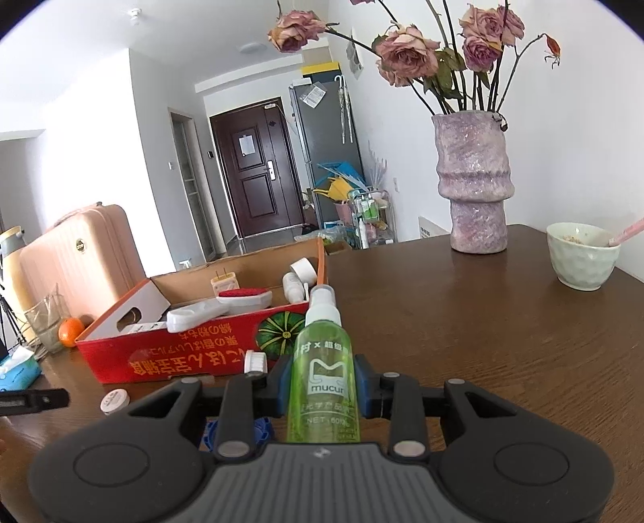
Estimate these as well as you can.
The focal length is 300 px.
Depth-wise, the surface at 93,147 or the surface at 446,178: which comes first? The surface at 446,178
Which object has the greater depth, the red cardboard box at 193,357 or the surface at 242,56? The surface at 242,56
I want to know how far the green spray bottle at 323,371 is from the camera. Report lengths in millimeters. 122 mm
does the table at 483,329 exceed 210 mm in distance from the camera Yep
